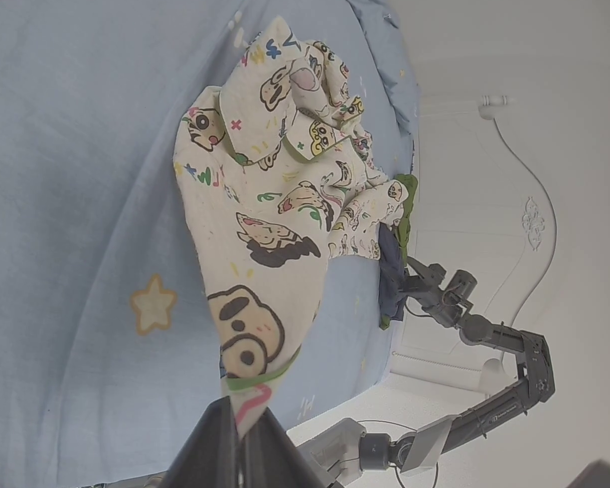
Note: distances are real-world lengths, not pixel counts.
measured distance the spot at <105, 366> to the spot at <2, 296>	69 millimetres
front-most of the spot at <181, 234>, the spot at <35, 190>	The spot at <35, 190>
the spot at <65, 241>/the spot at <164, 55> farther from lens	The spot at <164, 55>
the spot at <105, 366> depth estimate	108 millimetres
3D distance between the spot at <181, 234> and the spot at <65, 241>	75 millimetres
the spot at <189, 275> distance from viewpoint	166 millimetres
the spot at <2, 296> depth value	63 millimetres
